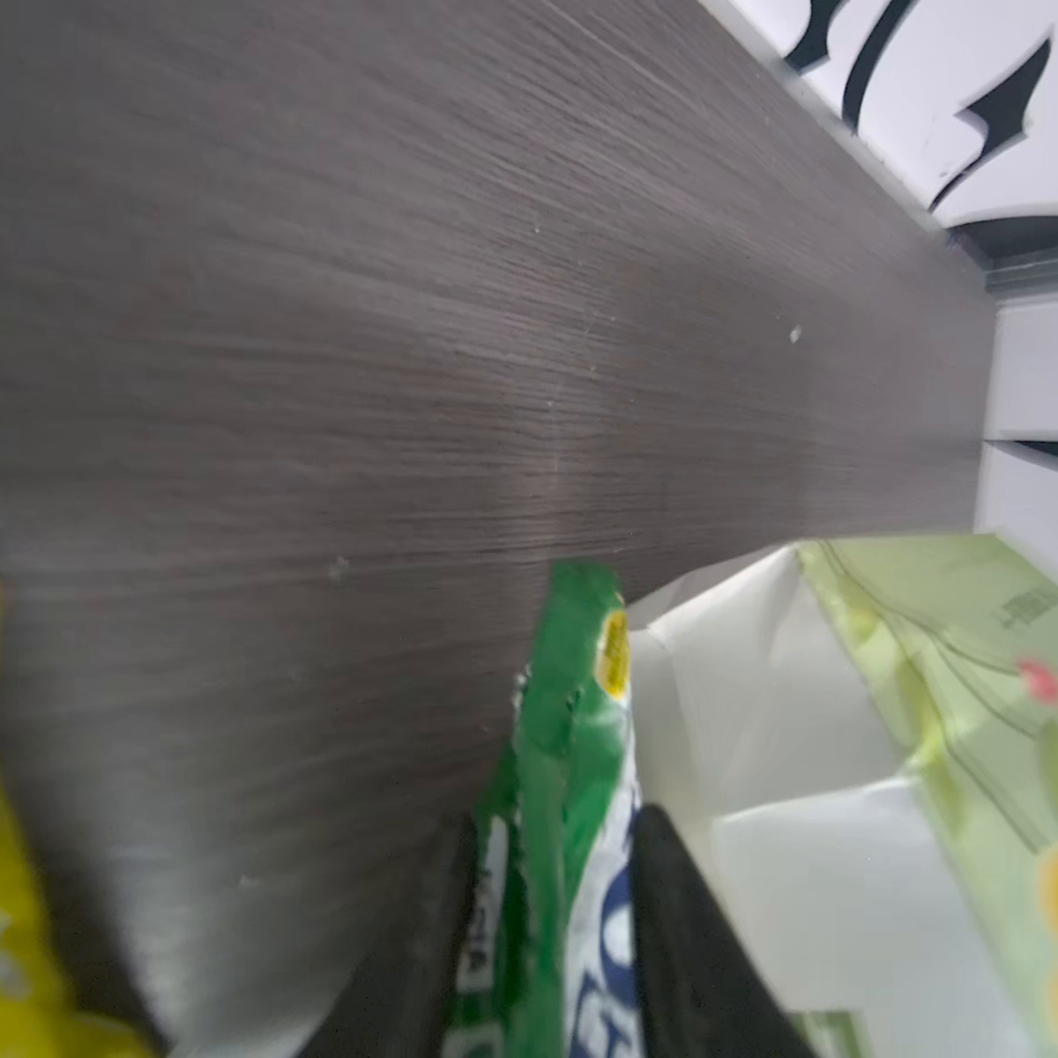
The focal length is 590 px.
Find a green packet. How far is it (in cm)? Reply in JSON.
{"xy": [547, 986], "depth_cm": 7.1}
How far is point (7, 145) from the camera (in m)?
0.112
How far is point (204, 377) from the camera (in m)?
0.137
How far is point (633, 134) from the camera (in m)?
0.223
